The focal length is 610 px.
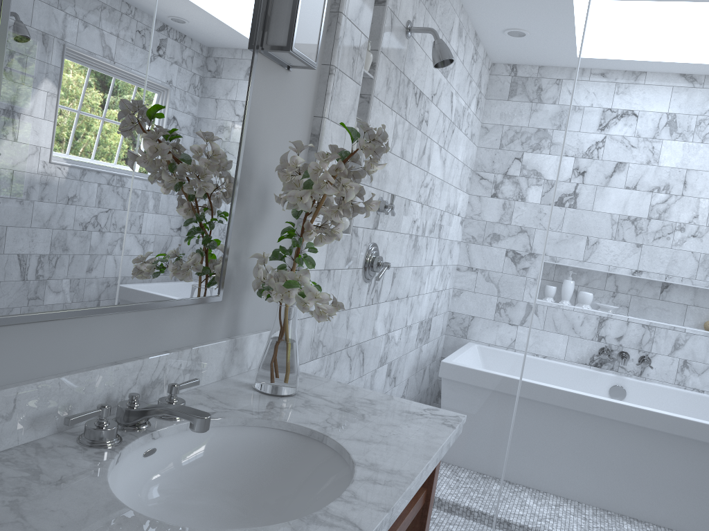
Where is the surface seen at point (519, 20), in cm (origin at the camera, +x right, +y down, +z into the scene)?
(167, -248, 621)

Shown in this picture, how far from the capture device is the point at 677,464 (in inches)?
165

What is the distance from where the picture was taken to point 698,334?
5.14 metres

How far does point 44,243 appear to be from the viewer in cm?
104

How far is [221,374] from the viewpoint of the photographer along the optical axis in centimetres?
165

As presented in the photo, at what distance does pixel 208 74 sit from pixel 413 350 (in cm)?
423

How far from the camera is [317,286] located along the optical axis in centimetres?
153

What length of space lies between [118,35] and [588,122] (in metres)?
5.93

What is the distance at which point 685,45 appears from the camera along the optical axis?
596 centimetres

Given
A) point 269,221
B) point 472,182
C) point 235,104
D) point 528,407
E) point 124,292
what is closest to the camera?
point 124,292

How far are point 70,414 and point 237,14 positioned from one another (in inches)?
37.2

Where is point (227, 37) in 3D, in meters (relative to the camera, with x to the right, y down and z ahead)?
(-0.29, -0.52, 1.40)

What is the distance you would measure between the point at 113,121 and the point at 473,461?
4.26 m

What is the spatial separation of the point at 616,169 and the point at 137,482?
577 centimetres

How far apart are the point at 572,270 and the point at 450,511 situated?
2.63 metres

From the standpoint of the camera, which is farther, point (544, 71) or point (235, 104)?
point (544, 71)

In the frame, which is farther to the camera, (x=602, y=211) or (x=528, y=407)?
(x=602, y=211)

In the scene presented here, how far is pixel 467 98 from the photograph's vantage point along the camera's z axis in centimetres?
638

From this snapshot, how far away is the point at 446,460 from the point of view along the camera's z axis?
4864 mm

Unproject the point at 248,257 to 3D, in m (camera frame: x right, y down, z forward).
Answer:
(-0.30, -0.02, 1.71)

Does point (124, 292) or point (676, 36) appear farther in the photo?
point (676, 36)

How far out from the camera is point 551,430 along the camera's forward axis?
179 inches

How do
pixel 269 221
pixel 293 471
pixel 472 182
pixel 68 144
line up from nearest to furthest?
pixel 68 144, pixel 293 471, pixel 269 221, pixel 472 182
